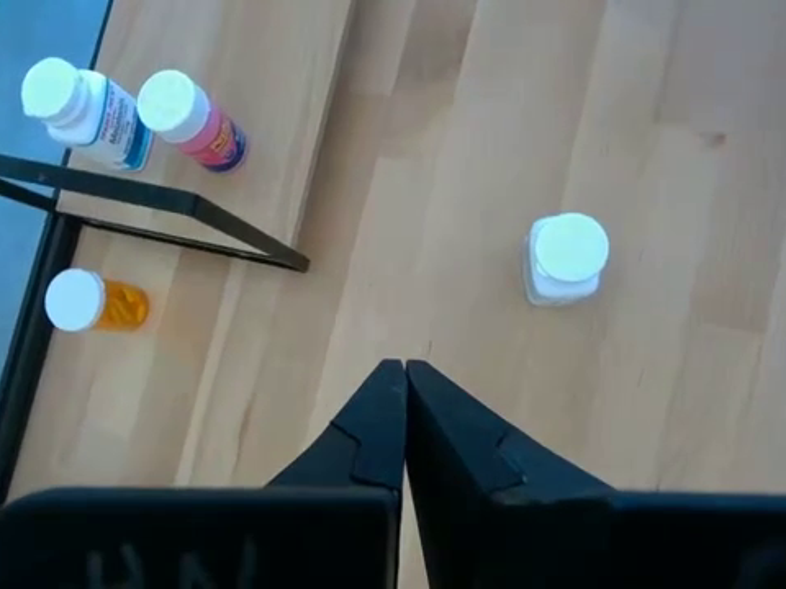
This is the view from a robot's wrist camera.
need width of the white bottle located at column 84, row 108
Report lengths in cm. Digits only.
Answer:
5.0
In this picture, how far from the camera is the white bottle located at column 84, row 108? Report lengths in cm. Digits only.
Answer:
33.2
